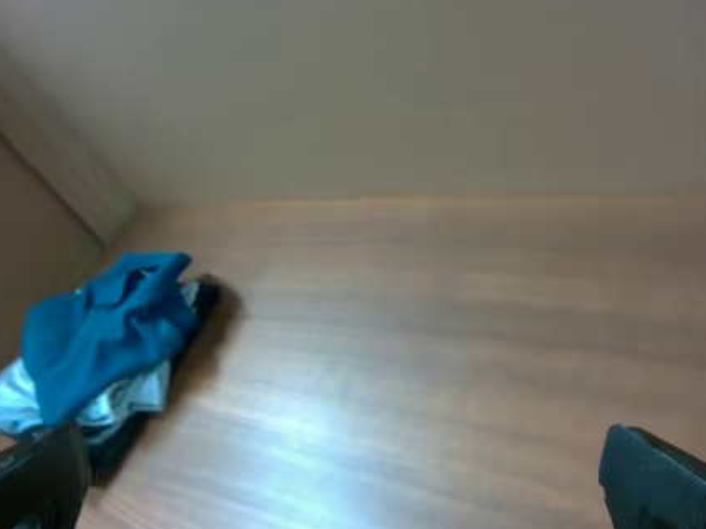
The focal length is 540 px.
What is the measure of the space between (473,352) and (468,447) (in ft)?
0.337

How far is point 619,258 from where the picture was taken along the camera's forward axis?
22.55 inches

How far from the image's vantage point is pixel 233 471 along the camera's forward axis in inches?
23.12

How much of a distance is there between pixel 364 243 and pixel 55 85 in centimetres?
60.6

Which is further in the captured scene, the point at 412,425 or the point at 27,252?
the point at 27,252

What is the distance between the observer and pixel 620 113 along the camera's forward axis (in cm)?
55.3

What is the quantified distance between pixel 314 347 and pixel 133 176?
1.984ft

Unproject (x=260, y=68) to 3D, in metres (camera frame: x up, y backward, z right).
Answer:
(0.256, -0.694, -0.121)

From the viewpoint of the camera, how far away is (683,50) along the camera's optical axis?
48.1 centimetres

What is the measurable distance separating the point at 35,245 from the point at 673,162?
3.344ft

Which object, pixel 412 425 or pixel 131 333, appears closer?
pixel 412 425

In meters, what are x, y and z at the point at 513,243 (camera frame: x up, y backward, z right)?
(0.025, -0.645, 0.193)

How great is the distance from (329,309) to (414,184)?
21.8 centimetres

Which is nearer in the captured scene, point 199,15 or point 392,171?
point 199,15

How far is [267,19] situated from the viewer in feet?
2.060

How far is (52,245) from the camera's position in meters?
1.006

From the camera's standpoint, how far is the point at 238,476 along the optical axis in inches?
22.81

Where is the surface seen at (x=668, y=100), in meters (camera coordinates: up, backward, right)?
(0.163, -0.522, 0.313)

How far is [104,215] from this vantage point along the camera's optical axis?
1.082m

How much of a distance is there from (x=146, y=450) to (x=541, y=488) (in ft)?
1.511

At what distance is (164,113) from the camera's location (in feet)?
2.786

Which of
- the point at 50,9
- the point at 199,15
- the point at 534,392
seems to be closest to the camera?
the point at 534,392

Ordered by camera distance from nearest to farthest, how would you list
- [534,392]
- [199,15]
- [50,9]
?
1. [534,392]
2. [199,15]
3. [50,9]
